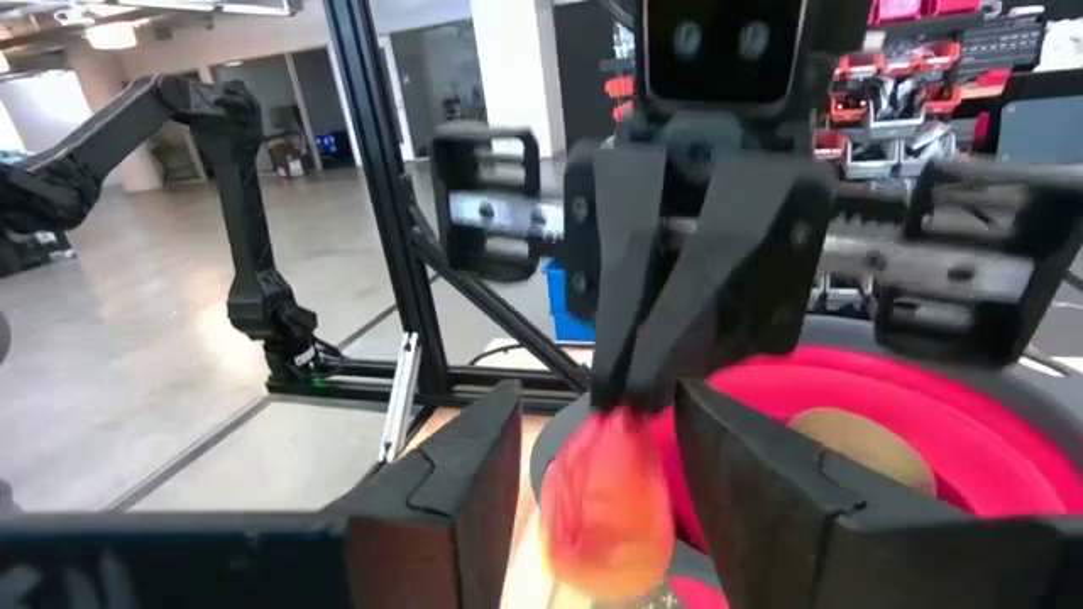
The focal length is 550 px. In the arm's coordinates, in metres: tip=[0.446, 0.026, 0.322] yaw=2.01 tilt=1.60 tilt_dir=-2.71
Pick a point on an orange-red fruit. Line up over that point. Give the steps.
Orange-red fruit: at (596, 499)
Where the gripper would land: (596, 400)
Error right in the picture ≈ -0.002 m
Error up in the picture ≈ -0.014 m
Picture right, in the arm's axes = (cos(yaw), sin(yaw)) = (cos(2.01), sin(2.01)) = (-0.425, 0.905)
Picture up, in the arm's axes = (-sin(yaw), cos(yaw)) = (-0.905, -0.425)
Move = error right * picture right + error up * picture up = -0.002 * (-0.425, 0.905) + (-0.014) * (-0.905, -0.425) = (0.014, 0.004) m
Target = tip + move = (0.446, 0.026) + (0.014, 0.004) = (0.460, 0.030) m
Length of the move = sqrt(0.014^2 + 0.004^2) = 0.015 m
Already lined up (within 0.02 m)? 0.015 < 0.02, so yes
